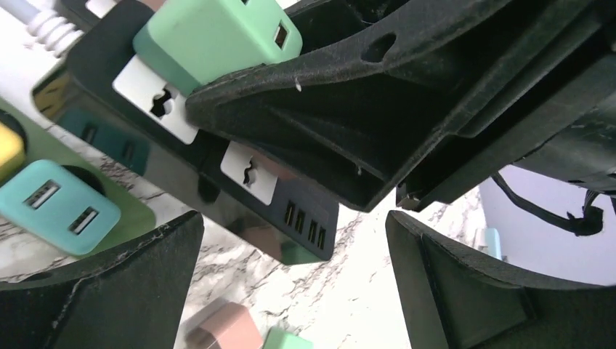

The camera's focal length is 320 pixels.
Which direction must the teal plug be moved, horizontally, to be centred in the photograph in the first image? Right
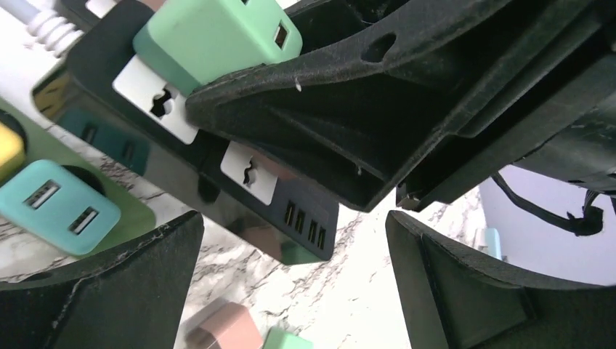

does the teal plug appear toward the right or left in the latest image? Left
